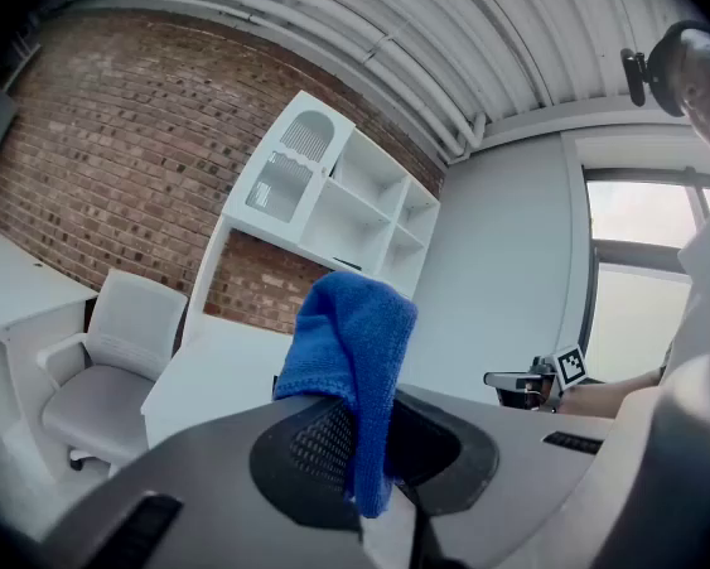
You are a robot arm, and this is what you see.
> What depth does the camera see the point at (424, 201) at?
114.5 cm
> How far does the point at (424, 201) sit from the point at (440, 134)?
64.2 cm
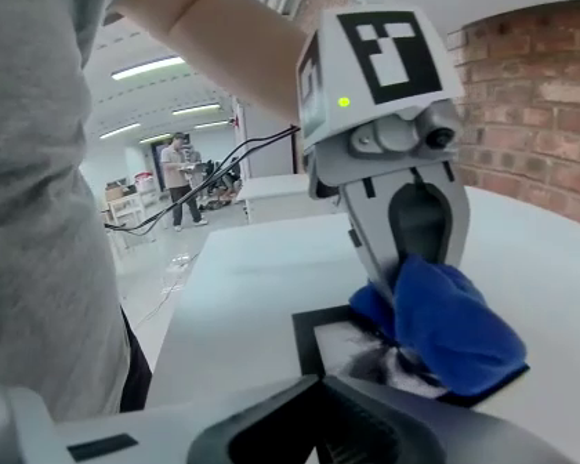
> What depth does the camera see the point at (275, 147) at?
231.2 cm
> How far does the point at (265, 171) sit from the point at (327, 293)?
233.5 cm
